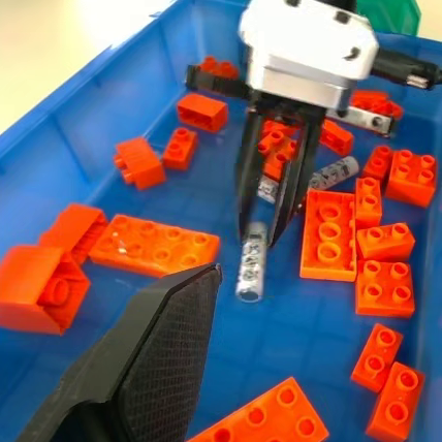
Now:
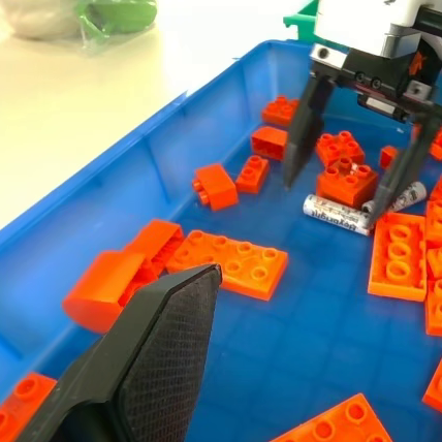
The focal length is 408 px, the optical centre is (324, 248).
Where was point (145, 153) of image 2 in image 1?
[53, 131]
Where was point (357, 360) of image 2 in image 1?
[289, 343]
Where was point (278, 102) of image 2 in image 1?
[206, 64]
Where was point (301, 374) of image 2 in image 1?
[234, 360]
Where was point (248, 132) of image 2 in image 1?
[173, 100]
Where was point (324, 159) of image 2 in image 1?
hidden
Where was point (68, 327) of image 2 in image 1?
out of view
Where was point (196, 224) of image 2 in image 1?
[120, 207]
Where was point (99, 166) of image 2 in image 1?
out of view
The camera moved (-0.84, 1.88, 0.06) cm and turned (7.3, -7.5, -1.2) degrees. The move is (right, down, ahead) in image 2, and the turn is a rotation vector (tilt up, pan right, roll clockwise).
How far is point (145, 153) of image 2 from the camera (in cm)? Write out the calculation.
Match in image 1: (53, 131)
Lens distortion: too large to triangulate
Depth by eye: about 22.6 cm
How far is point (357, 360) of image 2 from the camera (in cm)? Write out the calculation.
Match in image 1: (289, 343)
Lens distortion: small
With the camera's turn undone = (289, 343) rotated by (-7.3, 7.5, 1.2) degrees = (340, 399)
Disparity in y = 399 - 360 = 39 px
Pixels from centre = 399 - 248 = 151 px
Depth = (focal length * move down - pixels from centre * move ahead) / disparity = (408 * 1.88 - 151 * 0.06) / 39 = (767.04 - 9.06) / 39 = 757.98 / 39 = 19.4 cm
